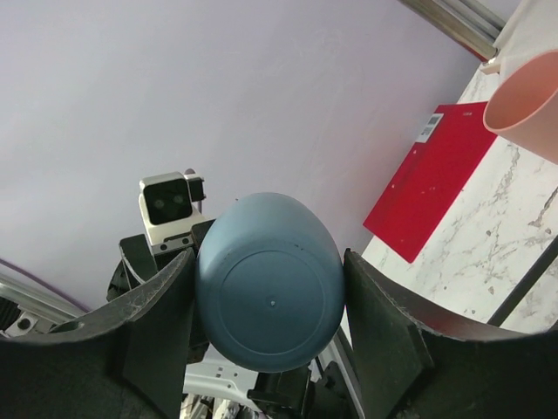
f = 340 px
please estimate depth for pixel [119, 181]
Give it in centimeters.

75.0 cm, roughly.

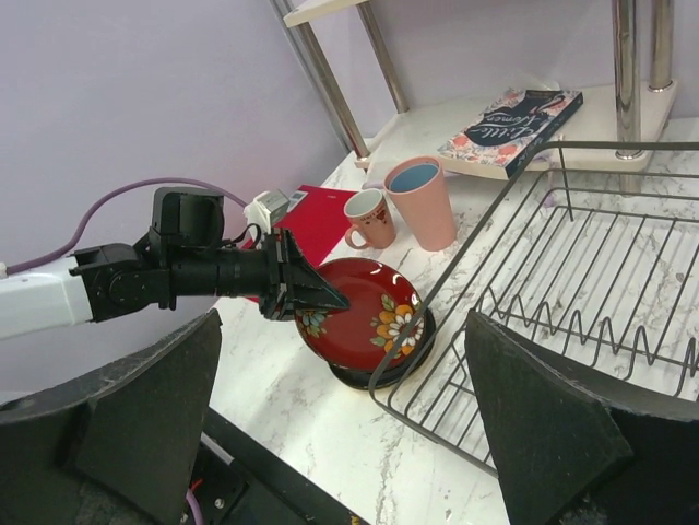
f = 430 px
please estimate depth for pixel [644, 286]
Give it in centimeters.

47.2 cm, roughly.

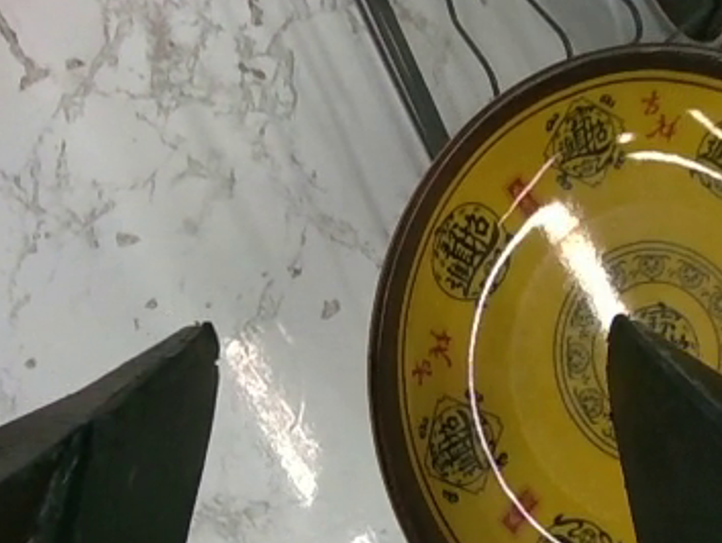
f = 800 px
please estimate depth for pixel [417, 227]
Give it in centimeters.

16.8 cm, roughly.

